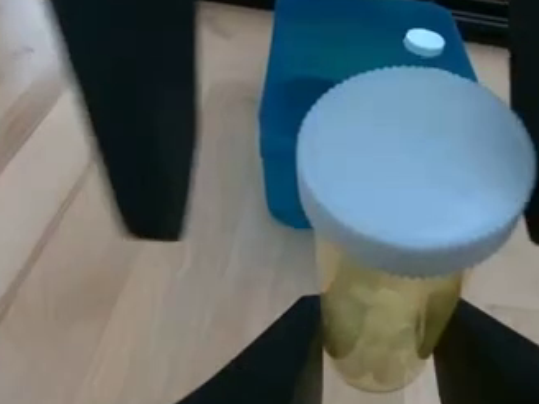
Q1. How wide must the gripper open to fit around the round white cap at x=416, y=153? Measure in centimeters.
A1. approximately 2.5 cm

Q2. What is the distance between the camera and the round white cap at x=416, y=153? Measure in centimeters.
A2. approximately 5.8 cm

